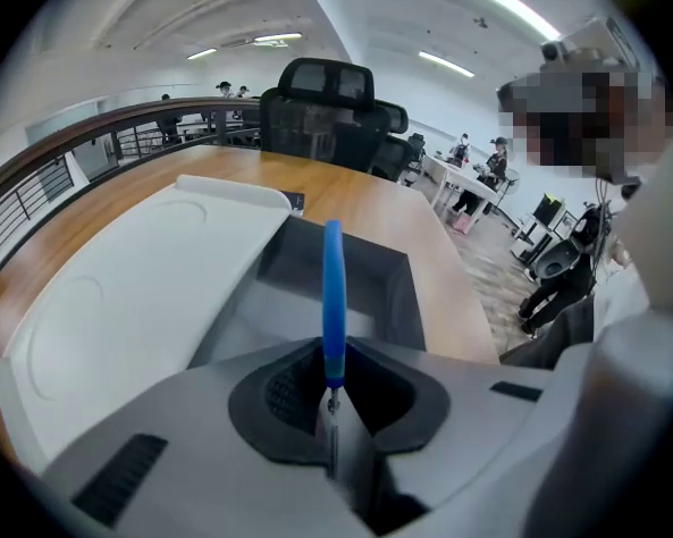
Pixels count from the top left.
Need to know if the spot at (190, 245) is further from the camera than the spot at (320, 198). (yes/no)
no
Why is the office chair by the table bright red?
It isn't red; it's black.
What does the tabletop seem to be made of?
The tabletop seems to be made of wood or a wood-look laminate.
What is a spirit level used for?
A spirit level is used to check whether a surface is perfectly horizontal or vertical.
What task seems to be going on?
Moving a held tool to or from a container
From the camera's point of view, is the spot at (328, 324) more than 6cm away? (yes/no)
yes
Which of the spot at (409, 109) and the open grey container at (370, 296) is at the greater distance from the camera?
the spot at (409, 109)
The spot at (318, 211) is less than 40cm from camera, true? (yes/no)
yes
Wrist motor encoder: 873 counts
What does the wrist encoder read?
The wrist motor encoder reads 873 counts.
